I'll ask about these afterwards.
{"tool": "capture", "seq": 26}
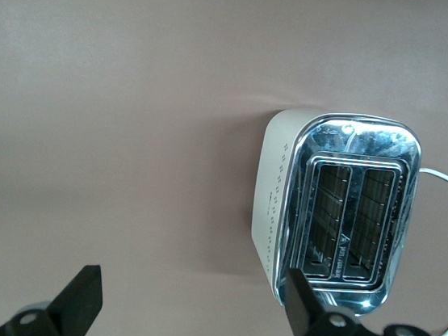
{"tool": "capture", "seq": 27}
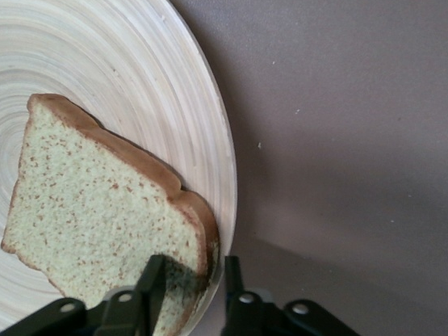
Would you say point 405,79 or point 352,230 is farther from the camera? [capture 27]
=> point 352,230
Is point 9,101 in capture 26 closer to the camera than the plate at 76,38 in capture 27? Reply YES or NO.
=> NO
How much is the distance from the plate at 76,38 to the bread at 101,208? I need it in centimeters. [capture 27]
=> 10
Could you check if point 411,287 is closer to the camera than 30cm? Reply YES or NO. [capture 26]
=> NO
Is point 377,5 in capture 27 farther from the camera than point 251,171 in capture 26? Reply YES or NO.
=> NO
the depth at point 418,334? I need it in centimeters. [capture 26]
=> 10
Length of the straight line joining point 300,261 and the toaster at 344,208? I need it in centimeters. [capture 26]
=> 8
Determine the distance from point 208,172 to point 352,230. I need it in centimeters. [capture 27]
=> 9
